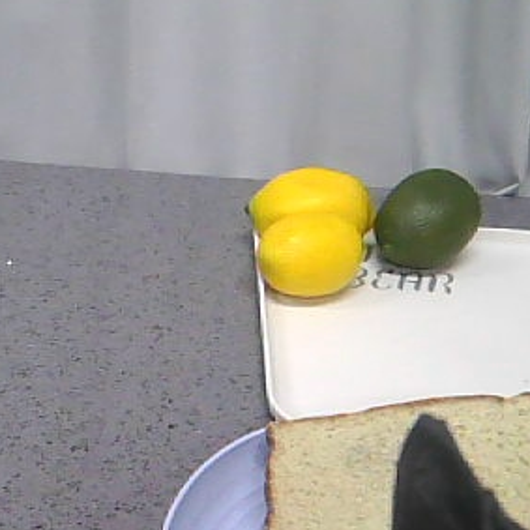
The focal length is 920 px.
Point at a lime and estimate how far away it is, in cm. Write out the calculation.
Location: (427, 221)
Edges: (387, 259), (466, 180)
Apparent size = √((466 - 387)² + (259 - 180)²) = 112 px
Real size ≈ 7.7 cm
Distance = focal length · real size / apparent size = 920 · 7.7 / 112 = 63.2 cm
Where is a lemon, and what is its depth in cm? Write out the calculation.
Location: (311, 255)
Edges: (257, 255), (362, 255)
Apparent size = 362 - 257 = 105 px
Real size ≈ 6.9 cm
Distance = focal length · real size / apparent size = 920 · 6.9 / 105 = 60.5 cm
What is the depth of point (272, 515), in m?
0.39
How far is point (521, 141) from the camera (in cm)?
76.5
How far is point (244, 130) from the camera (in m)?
0.78
